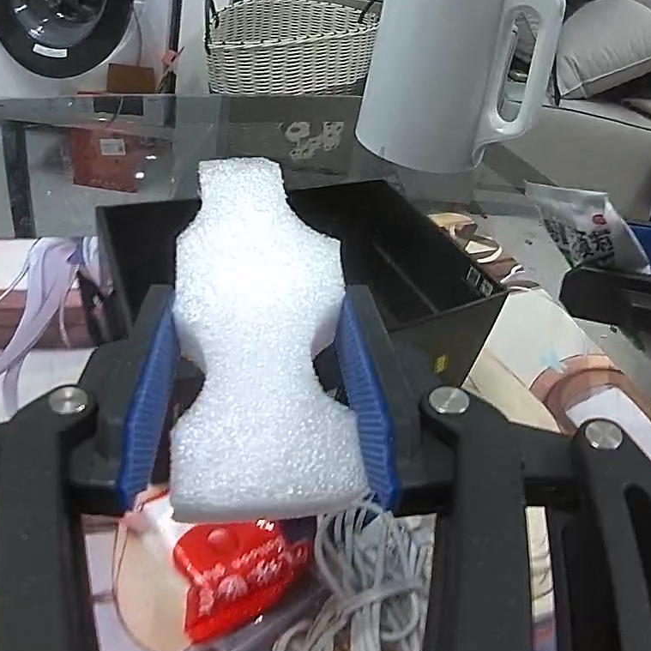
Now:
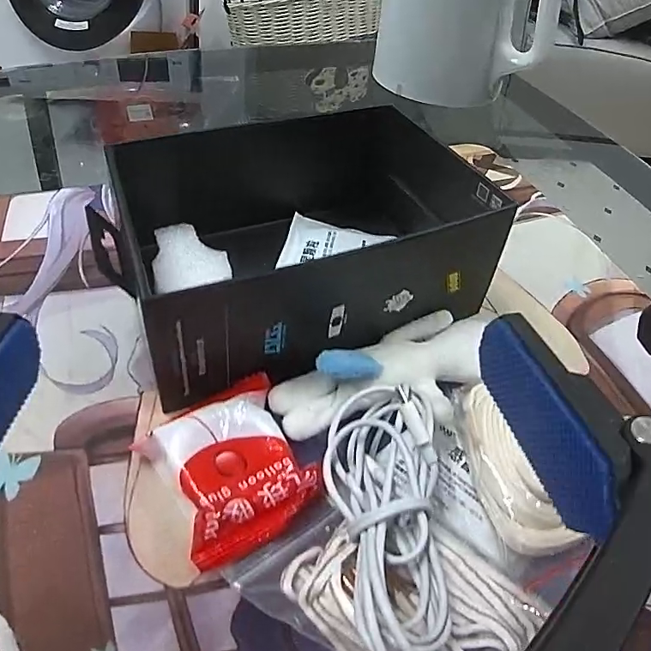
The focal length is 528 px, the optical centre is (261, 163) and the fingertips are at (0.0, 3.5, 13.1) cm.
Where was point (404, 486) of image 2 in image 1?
[394, 566]
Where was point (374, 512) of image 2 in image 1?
[367, 592]
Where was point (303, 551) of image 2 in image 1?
[293, 625]
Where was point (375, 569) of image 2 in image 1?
[372, 646]
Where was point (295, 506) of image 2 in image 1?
[286, 582]
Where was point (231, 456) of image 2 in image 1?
[223, 534]
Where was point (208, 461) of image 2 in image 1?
[201, 538]
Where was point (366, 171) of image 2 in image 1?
[354, 242]
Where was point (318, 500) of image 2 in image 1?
[307, 576]
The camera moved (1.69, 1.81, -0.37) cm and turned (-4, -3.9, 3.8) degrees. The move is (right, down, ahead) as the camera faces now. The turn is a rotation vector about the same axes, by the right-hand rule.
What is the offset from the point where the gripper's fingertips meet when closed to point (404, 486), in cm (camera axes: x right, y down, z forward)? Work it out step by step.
Same point in image 1: (394, 566)
Lens distortion: too large to triangulate
Depth ≈ 15.0 cm
Right of the camera ≈ 4.8 cm
Down from the camera ≈ 10.9 cm
Offset = (right, down, depth) − fingertips = (4.8, 10.9, 15.0) − (0.0, 3.5, 13.1) = (4.8, 7.4, 1.9) cm
Between the fingers? no
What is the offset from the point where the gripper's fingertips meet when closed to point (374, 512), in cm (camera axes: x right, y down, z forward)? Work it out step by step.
Same point in image 1: (367, 592)
Lens distortion: too large to triangulate
Depth ≈ 13.5 cm
Right of the camera ≈ 3.5 cm
Down from the camera ≈ 10.8 cm
Offset = (right, down, depth) − fingertips = (3.5, 10.8, 13.5) − (0.0, 3.5, 13.1) = (3.5, 7.3, 0.4) cm
Between the fingers? no
